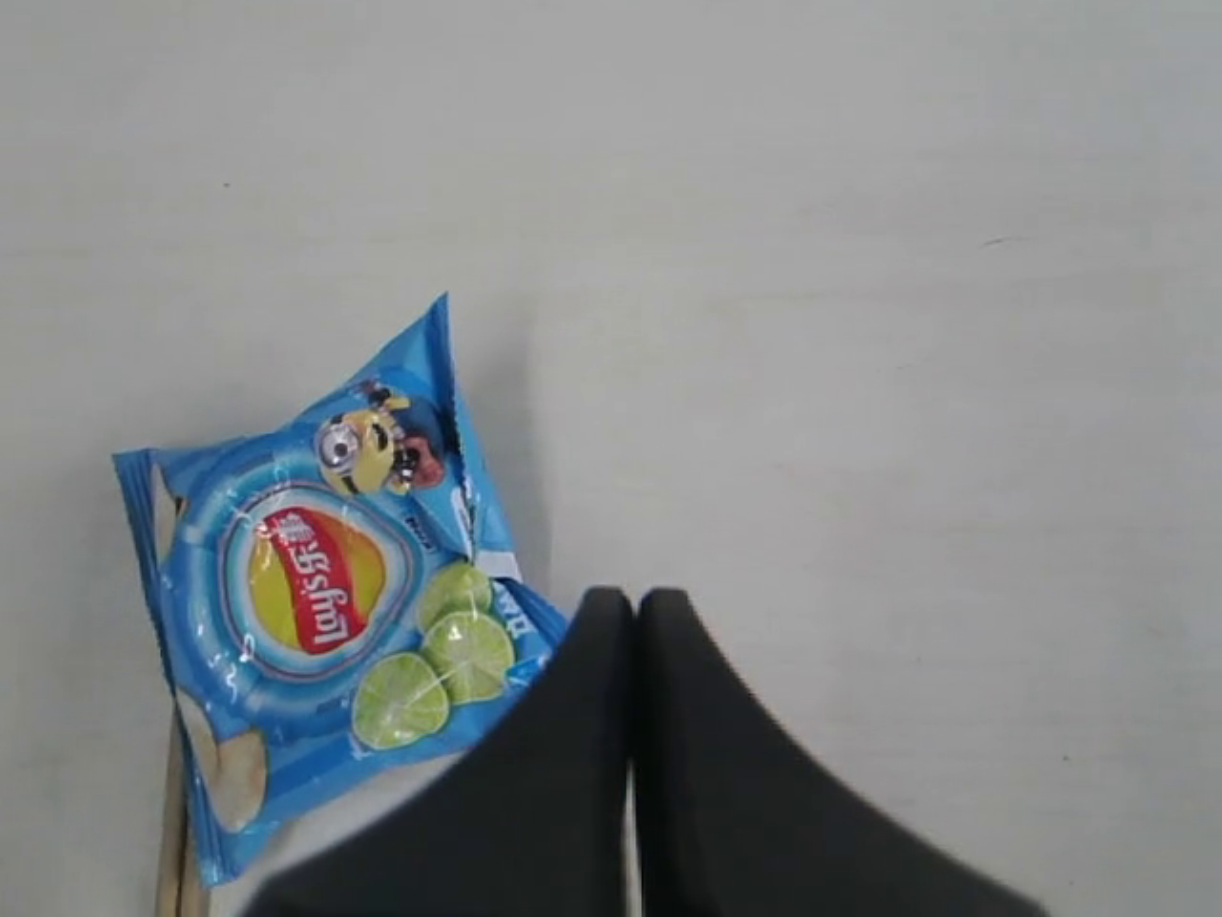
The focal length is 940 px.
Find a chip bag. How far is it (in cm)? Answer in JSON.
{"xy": [350, 625], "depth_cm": 25.9}
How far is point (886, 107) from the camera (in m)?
0.332
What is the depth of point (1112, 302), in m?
0.309
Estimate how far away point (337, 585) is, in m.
0.265
